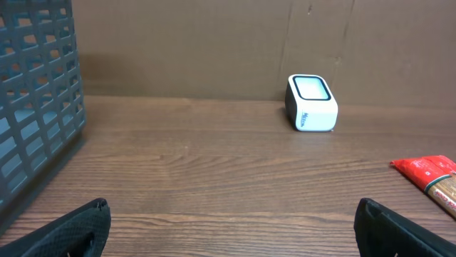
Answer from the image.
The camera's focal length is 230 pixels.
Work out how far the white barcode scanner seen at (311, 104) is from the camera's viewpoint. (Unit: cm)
The estimated depth of the white barcode scanner seen at (311, 104) from the camera is 47.5 cm.

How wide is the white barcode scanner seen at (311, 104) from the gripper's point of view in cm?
A grasp on the white barcode scanner seen at (311, 104) requires a jaw opening of about 11.1 cm.

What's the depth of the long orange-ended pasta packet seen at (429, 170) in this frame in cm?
The distance from the camera to the long orange-ended pasta packet seen at (429, 170) is 35.3 cm.

